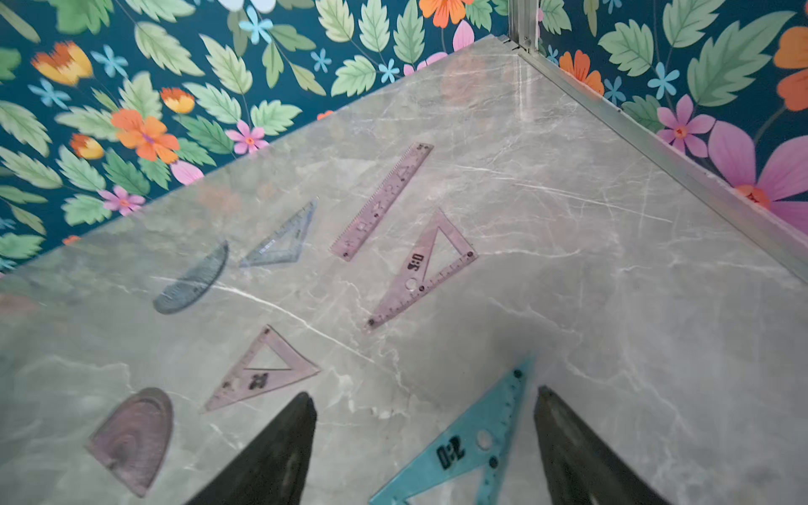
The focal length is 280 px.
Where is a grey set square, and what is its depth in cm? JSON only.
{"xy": [273, 256], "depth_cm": 31.6}
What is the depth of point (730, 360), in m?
0.16
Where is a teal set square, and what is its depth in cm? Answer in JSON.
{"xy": [502, 406], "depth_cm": 17.7}
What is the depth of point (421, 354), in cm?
21.0
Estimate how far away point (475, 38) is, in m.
0.43
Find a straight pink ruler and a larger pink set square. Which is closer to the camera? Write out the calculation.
Straight pink ruler: pixel (380, 203), depth ≈ 30.8 cm
Larger pink set square: pixel (413, 273), depth ≈ 24.8 cm
Comparison: 24.8 < 30.8
Answer: larger pink set square
